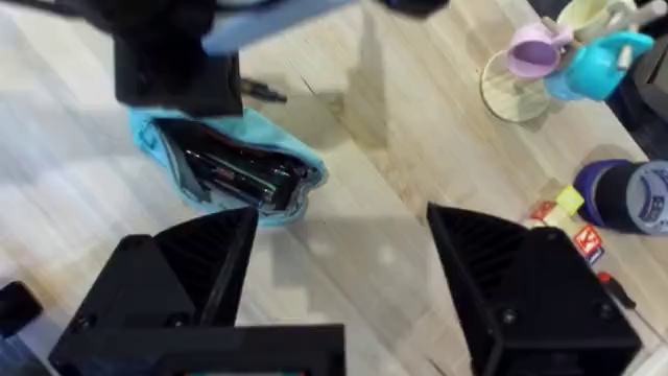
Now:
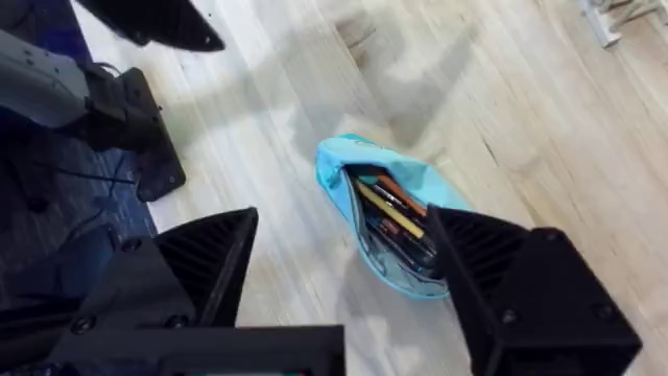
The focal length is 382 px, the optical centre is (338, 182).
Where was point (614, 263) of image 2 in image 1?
[422, 165]
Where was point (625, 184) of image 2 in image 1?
[420, 98]
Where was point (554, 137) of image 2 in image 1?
[360, 65]
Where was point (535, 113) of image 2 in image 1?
[341, 45]
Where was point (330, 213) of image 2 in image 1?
[162, 176]
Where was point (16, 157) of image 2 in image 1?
out of view
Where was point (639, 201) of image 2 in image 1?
[432, 110]
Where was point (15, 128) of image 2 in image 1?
out of view
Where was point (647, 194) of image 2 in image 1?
[437, 104]
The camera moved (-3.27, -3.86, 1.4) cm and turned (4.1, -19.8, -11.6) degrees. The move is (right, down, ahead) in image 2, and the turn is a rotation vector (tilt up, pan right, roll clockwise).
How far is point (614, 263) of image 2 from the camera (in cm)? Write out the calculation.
Same point in image 1: (422, 165)
Lens distortion: small
Corrected for the turn = (422, 165) rotated by (-4.1, 19.8, 11.6) degrees = (577, 227)
Parallax in x = 577 - 614 = -37 px
Pixels from centre = 577 - 338 = 239 px
Depth = (focal length * move right - pixels from centre * move ahead) / parallax = (382 * (-3.27) - 239 * 1.4) / (-37) = (-1249.14 - 334.6) / (-37) = -1583.74 / (-37) = 42.8 cm
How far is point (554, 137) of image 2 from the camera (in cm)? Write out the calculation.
Same point in image 1: (360, 65)
Lens distortion: small
Corrected for the turn = (360, 65) rotated by (-4.1, 19.8, 11.6) degrees = (521, 106)
Parallax in x = 521 - 554 = -33 px
Pixels from centre = 521 - 338 = 183 px
Depth = (focal length * move right - pixels from centre * move ahead) / parallax = (382 * (-3.27) - 183 * 1.4) / (-33) = (-1249.14 - 256.2) / (-33) = -1505.34 / (-33) = 45.6 cm
